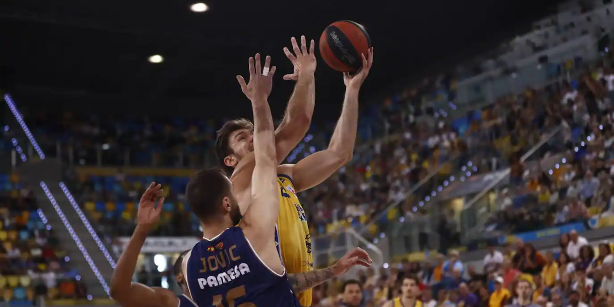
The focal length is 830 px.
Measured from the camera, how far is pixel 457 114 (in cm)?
1839

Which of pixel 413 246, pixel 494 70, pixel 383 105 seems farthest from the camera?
pixel 383 105

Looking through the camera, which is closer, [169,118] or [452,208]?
[452,208]

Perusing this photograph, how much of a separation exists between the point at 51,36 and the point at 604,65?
11595 mm

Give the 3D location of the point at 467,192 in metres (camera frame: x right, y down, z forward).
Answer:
(2.68, 0.64, 13.89)

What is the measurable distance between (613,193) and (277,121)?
1221 cm

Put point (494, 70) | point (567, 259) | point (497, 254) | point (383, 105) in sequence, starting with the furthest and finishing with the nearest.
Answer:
point (383, 105), point (494, 70), point (497, 254), point (567, 259)

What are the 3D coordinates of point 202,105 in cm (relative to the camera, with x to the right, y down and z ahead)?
(-304, -140, 2414)

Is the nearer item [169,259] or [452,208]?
[452,208]

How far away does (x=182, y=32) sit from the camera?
18.5 m

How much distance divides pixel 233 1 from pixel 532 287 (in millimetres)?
9759

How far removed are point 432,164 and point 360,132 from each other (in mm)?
5100

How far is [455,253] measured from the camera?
12180mm

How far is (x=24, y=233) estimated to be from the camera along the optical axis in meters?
16.2

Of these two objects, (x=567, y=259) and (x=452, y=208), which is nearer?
(x=567, y=259)

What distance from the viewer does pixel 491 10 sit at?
18203mm

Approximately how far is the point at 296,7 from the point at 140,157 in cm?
635

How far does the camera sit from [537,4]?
18.2 meters

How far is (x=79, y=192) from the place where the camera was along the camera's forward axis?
18391 mm

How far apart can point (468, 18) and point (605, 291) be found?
11.0 metres

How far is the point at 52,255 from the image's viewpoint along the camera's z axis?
1562cm

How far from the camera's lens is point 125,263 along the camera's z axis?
115 inches

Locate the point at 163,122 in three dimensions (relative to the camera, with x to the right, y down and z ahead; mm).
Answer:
(-4002, -878, 23266)
